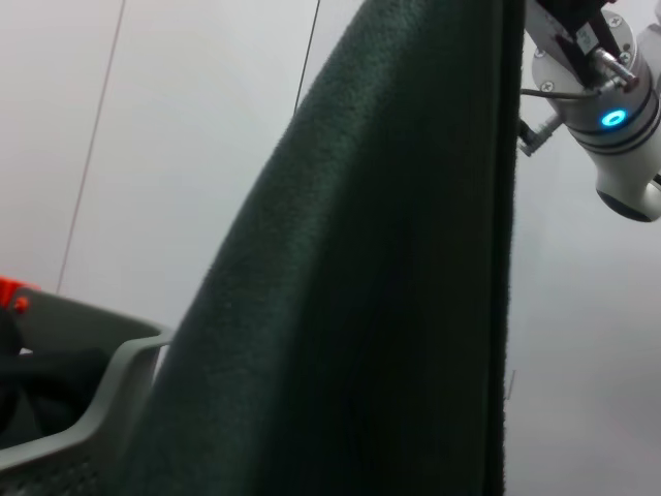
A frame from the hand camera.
the spot at x=547, y=225 depth (millimeters): 829
the spot at x=188, y=185 to the spot at x=566, y=364 straight line (millimeters): 533
depth to the spot at x=607, y=427 (millimeters): 830
the spot at x=566, y=364 camera distance (millimeters): 829
viewer distance to the spot at x=588, y=244 (millimeters): 827
